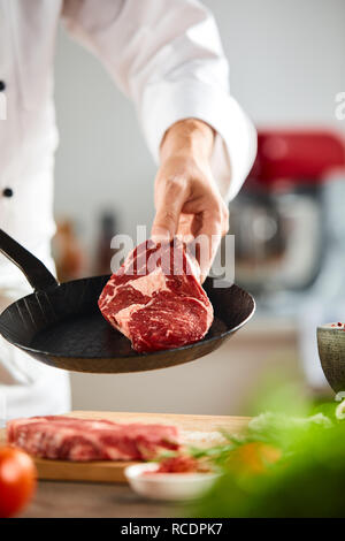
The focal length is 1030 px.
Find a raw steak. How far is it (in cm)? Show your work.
Location: (90, 439)
Opposite edges: (7, 434), (177, 443)
Size in the image = √((177 − 7)² + (443 − 434)²) = 170 px
Real size ≈ 19.0 cm
Depth = focal length × real size / size in the image = 1030 × 19.0 / 170 = 115.1 cm
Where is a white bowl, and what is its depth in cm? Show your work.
Location: (168, 482)
Opposite edges: (127, 479), (211, 486)
Size in the image = √((211 − 127)² + (486 − 479)²) = 84 px
Real size ≈ 8.1 cm
Depth = focal length × real size / size in the image = 1030 × 8.1 / 84 = 99.3 cm
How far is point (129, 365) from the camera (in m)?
1.091
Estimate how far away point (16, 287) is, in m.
1.427
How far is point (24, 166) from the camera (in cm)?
144.4
